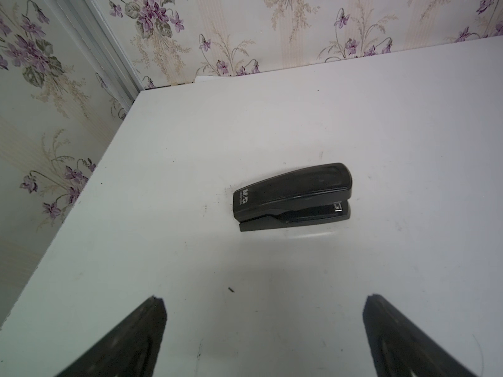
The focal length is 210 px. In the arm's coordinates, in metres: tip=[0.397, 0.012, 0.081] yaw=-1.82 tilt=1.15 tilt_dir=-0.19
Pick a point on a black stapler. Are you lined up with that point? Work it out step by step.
Black stapler: pixel (303, 197)
Spot straight below the gripper: (280, 328)
Offset right in the image ≈ 0.026 m
Offset up in the image ≈ 0.079 m
Image right, in the arm's axes = (cos(yaw), sin(yaw)) = (cos(-1.82), sin(-1.82)) = (-0.247, -0.969)
Image up, in the arm's axes = (-sin(yaw), cos(yaw)) = (0.969, -0.247)
Move = offset right × image right + offset up × image up = 0.026 × (-0.247, -0.969) + 0.079 × (0.969, -0.247) = (0.070, -0.045) m
Goal = tip + move = (0.397, 0.012) + (0.070, -0.045) = (0.467, -0.033) m
Distance to move = √(0.070² + (-0.045)²) = 0.083 m
Lined up (within 0.02 m)? 0.083 ≥ 0.02, so no
